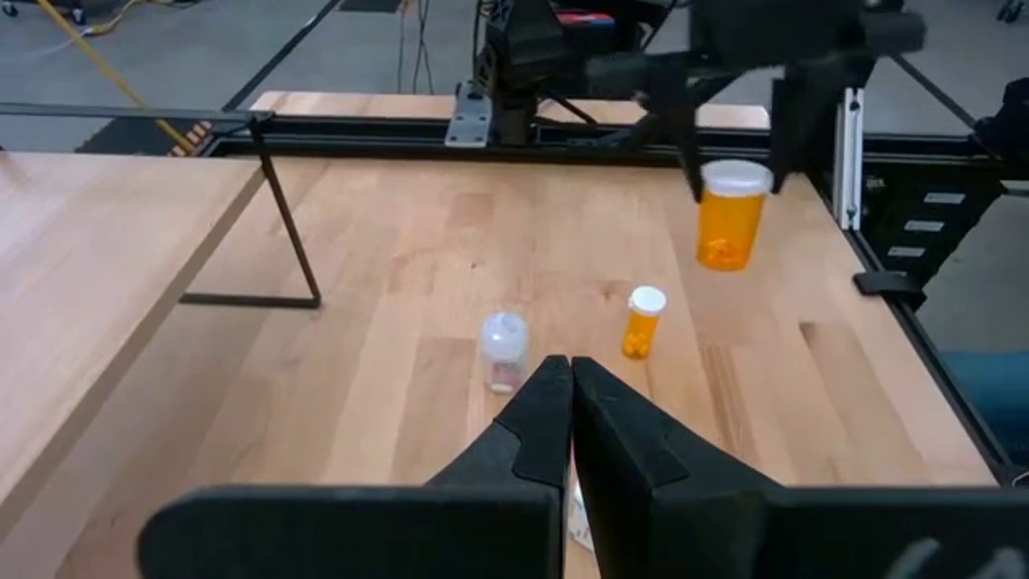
Query: Please tell me how long the white-capped orange plastic medicine bottle at 732,217 is.
Result: 7.8 cm
Query: For a two-finger grasp, how wide is the white-capped orange plastic medicine bottle at 732,217?
Result: 3.9 cm
